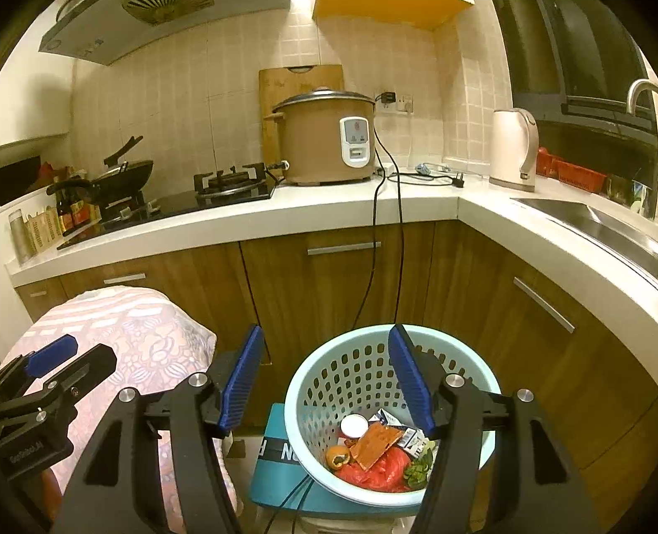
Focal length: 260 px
Input: I'm trying to figure out how much farther back the spot at pixel [351, 172] is than the spot at pixel [123, 322]. Any idea?
Output: about 263 mm
Input: I'm trying to figure out how much farther back the spot at pixel [482, 128] is than the spot at pixel [143, 285]. Any idea?
Output: about 292 mm
Input: I'm trying to figure out how much farther back the spot at pixel [356, 297] is than the spot at pixel [167, 373]. Any idea?
Output: about 303 mm
Input: How much distance separates the camera from the spot at pixel [403, 72]?
Output: about 798 mm
